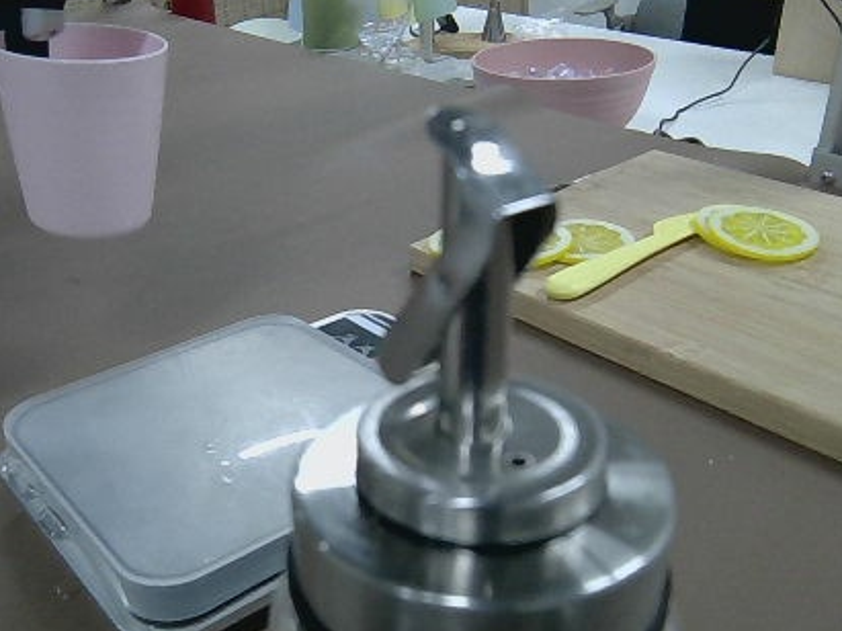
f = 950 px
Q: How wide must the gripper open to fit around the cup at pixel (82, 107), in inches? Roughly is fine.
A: ~3 in
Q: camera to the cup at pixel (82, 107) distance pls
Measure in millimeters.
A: ~428 mm
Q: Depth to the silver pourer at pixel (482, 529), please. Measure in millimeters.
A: ~115 mm
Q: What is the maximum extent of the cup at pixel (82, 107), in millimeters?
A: ~109 mm
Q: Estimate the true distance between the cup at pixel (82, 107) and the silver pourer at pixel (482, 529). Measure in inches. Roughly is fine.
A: ~15 in
